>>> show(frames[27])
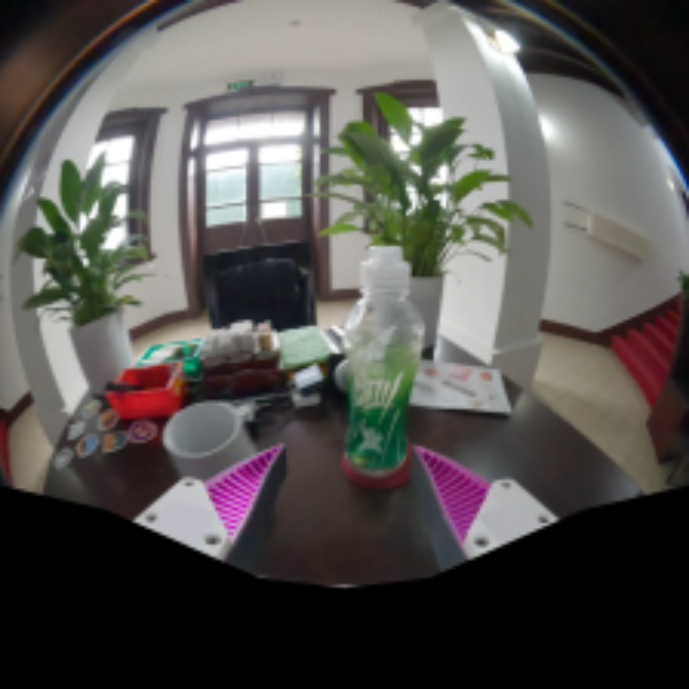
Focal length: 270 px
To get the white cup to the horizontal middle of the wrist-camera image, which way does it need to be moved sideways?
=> right
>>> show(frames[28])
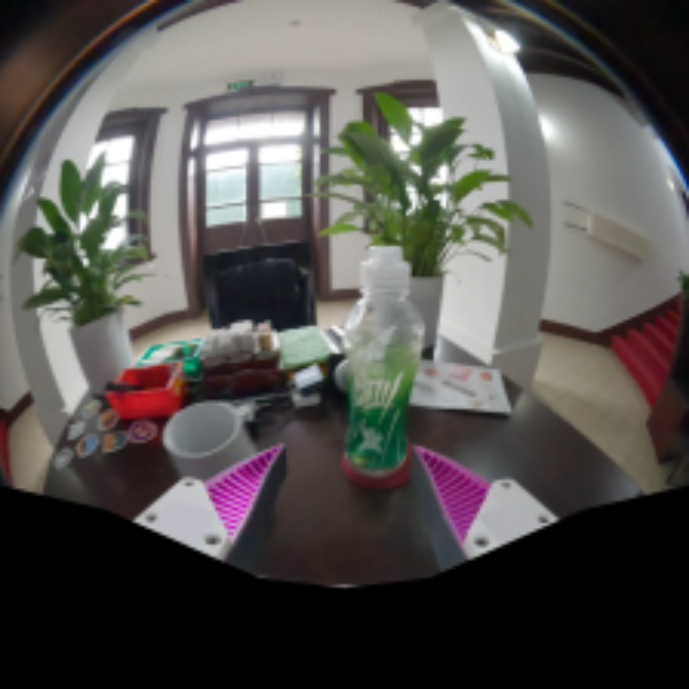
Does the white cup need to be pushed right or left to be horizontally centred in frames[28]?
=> right
